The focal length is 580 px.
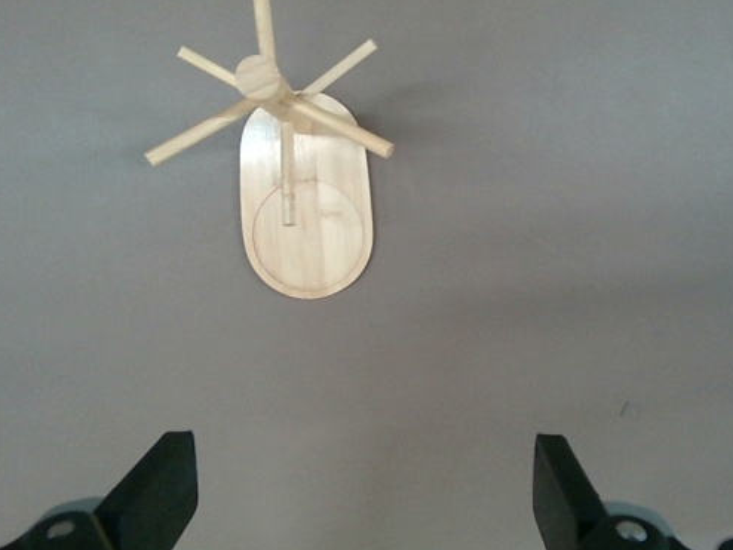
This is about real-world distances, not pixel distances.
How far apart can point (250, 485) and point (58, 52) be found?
507mm

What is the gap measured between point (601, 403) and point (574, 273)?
0.162 meters

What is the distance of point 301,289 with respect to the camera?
0.628 meters

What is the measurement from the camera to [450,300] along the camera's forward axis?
25.35 inches

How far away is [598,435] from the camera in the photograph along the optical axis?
2.222 feet

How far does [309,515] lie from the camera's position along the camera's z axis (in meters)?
0.684

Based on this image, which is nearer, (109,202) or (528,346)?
(109,202)

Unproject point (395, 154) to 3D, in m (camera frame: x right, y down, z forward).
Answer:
(0.032, -0.130, 0.615)

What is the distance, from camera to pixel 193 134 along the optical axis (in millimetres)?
373

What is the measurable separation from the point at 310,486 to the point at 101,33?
539mm

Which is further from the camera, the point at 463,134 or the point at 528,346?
the point at 528,346

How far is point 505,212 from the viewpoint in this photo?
0.629 m

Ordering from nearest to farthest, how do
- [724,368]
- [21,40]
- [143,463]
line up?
[143,463] → [21,40] → [724,368]

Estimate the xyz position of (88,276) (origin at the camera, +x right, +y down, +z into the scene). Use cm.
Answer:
(-29.5, 0.1, 62.9)

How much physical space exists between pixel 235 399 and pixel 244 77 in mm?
421

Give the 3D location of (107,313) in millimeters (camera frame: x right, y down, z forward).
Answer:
(-278, 41, 636)

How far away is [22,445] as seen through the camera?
0.659 metres

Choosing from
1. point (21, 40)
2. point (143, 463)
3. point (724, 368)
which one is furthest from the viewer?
point (724, 368)

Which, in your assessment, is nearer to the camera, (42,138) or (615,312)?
(42,138)

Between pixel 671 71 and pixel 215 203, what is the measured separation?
520 mm

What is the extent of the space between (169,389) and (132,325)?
8.1cm

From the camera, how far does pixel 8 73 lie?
591 mm

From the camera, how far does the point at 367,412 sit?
0.664m
